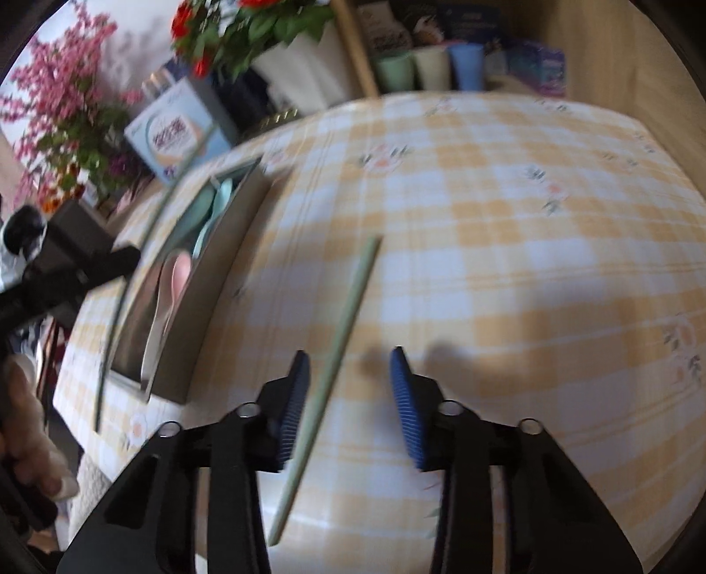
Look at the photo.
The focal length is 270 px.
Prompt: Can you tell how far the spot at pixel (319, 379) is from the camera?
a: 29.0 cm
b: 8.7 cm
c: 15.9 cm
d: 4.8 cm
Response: c

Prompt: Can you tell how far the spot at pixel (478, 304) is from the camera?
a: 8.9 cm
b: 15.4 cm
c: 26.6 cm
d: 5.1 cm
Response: b

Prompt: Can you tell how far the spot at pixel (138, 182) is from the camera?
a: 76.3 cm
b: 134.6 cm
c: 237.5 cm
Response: a

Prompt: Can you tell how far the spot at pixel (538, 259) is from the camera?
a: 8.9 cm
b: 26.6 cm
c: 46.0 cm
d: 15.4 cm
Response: d

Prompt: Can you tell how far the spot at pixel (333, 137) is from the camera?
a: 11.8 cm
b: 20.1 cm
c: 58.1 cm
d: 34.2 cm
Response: d

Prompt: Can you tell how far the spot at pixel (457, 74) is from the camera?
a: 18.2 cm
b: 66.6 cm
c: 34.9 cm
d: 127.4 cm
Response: c

